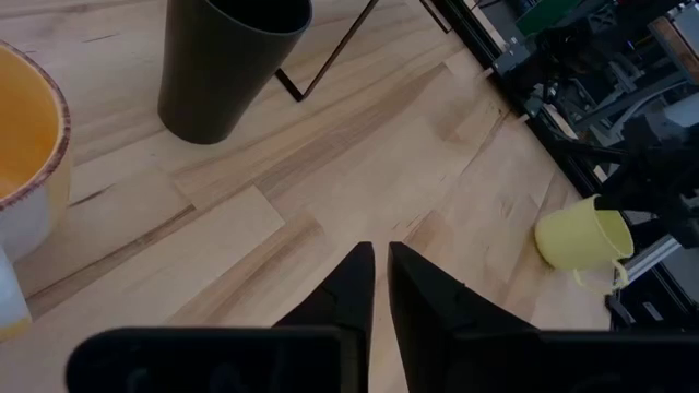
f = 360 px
Would you say the orange cup @ [22, 142] is less than 10 centimetres from the gripper's fingertips? Return a boolean.
False

